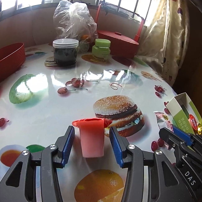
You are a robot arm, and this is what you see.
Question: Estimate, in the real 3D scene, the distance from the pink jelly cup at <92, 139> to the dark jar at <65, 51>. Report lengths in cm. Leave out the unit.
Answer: 21.9

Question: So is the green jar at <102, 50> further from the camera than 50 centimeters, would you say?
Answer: No

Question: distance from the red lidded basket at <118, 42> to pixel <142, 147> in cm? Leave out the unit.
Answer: 34.8

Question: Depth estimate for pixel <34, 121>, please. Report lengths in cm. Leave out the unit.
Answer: 11.6

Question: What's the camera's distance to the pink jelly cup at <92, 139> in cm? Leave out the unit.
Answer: 9.8

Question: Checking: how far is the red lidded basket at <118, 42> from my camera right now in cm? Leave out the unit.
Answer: 31.1

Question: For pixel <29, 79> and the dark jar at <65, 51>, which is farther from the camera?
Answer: dark jar at <65, 51>

